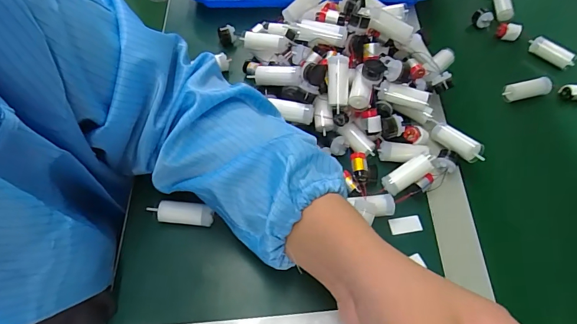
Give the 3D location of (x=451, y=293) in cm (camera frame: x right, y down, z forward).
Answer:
(9.6, 7.7, 22.1)

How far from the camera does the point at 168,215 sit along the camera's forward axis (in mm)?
345

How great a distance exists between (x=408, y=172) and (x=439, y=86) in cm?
11.1

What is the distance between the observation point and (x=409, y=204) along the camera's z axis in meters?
0.367

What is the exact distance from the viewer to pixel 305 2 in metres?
0.450

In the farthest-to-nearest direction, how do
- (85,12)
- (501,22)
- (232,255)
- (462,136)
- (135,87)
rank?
(501,22), (462,136), (232,255), (135,87), (85,12)

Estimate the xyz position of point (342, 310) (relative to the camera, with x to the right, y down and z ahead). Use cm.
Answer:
(3.7, 10.1, 25.4)

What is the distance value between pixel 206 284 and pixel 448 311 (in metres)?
0.200

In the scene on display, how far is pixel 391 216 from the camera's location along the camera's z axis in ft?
1.198

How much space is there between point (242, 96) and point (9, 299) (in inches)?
8.26

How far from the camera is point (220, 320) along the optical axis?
1.024 ft

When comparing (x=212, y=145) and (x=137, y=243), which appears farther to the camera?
(x=137, y=243)

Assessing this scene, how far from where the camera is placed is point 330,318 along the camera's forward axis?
12.40 inches

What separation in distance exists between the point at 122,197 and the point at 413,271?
275mm

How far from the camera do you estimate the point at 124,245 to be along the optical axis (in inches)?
13.48

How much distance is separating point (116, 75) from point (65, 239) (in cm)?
11.3

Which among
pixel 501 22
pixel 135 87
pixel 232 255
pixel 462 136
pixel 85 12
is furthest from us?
pixel 501 22

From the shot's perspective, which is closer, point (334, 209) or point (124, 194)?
point (334, 209)

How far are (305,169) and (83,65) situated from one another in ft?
0.525

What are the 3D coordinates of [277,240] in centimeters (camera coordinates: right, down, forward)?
(-0.8, 5.6, 26.6)

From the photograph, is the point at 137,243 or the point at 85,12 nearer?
the point at 85,12

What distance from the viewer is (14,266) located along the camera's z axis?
20.6cm

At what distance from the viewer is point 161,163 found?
0.304m
